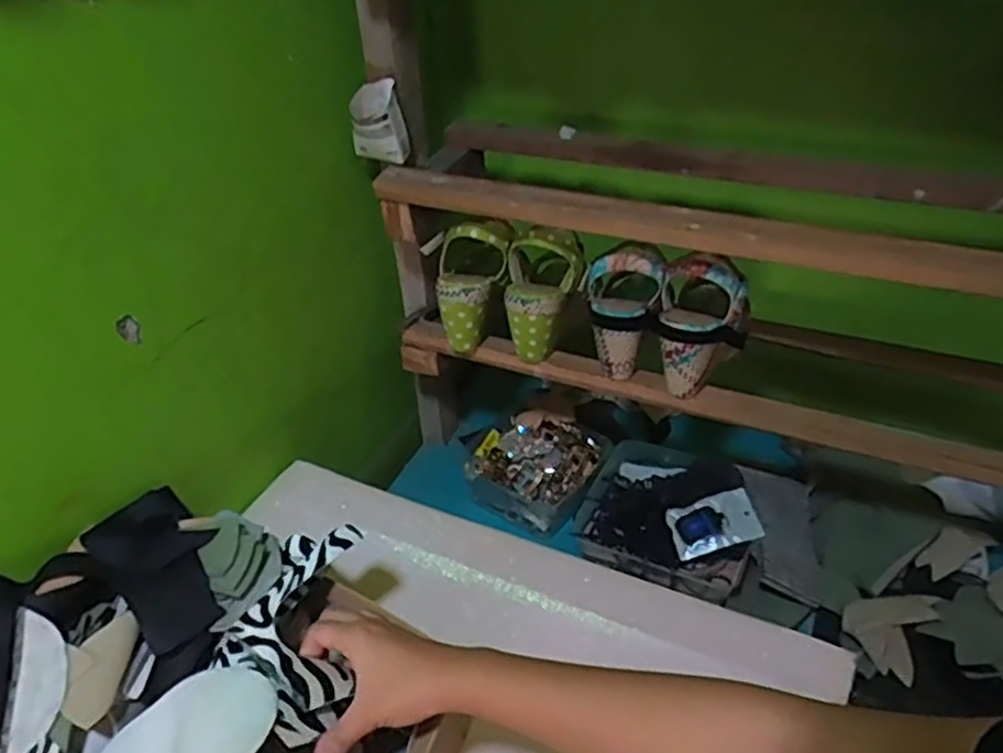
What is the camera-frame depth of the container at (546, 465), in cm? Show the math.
Opposite edges: (465, 438), (583, 498)
Actual size across the line of sight: about 17.7 cm
Apparent size = sqrt((583 - 465)^2 + (498 - 438)^2) = 132 px
Focal length: about 730 px
Distance from the camera = focal length * actual size / apparent size = 730 * 17.7 / 132 = 97.9 cm
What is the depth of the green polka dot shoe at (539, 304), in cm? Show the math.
Opposite edges: (548, 227), (533, 364)
Actual size across the line of sight: about 15.0 cm
Apparent size = sqrt((548 - 533)^2 + (364 - 227)^2) = 138 px
Distance from the camera = focal length * actual size / apparent size = 730 * 15.0 / 138 = 79.3 cm
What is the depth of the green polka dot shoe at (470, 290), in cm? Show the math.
Opposite edges: (485, 222), (455, 354)
Actual size across the line of sight: about 15.1 cm
Apparent size = sqrt((485 - 455)^2 + (354 - 222)^2) = 135 px
Distance from the camera = focal length * actual size / apparent size = 730 * 15.1 / 135 = 81.7 cm
